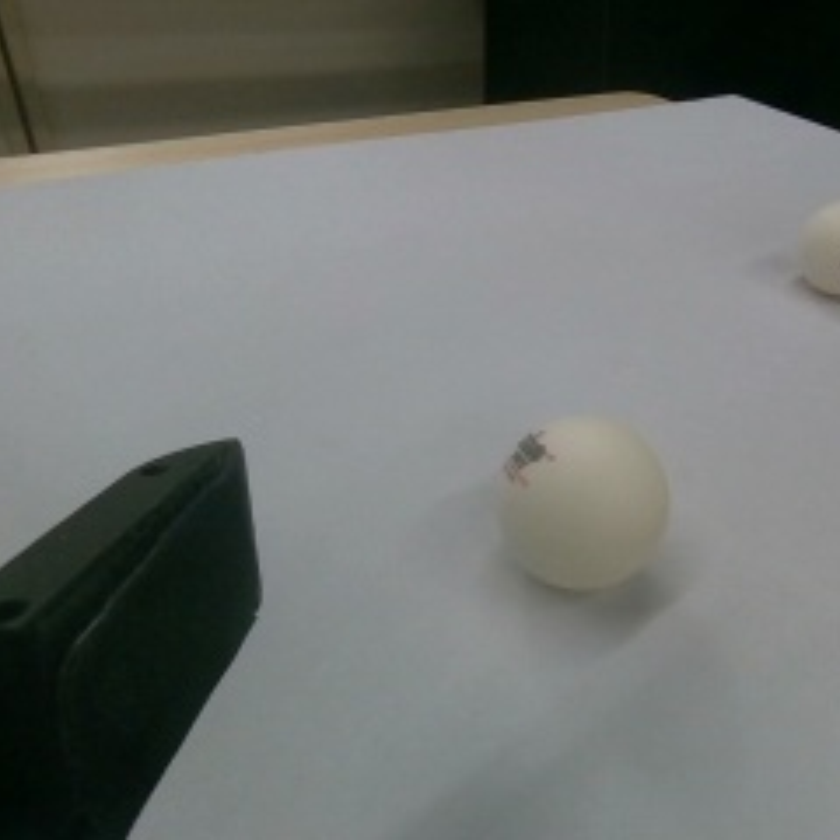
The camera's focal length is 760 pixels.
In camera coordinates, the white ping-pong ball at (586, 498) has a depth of 6.3 inches.
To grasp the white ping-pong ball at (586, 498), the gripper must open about 1.4 inches.
